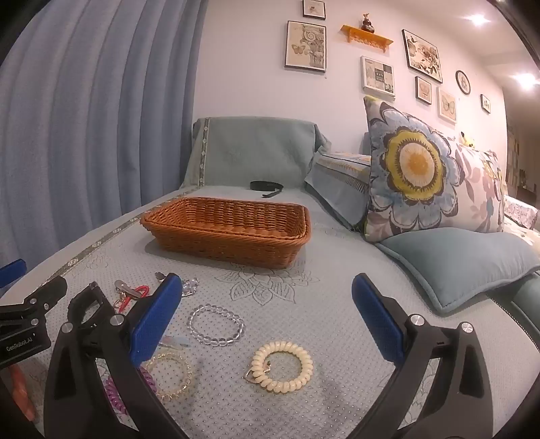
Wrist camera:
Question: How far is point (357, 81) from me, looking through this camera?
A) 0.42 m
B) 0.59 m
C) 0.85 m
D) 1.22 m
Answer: D)

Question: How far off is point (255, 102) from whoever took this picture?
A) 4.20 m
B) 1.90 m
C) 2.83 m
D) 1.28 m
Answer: D)

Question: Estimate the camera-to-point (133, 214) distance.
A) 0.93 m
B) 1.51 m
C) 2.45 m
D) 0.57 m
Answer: D)

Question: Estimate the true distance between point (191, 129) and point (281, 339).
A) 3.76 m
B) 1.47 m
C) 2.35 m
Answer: B)

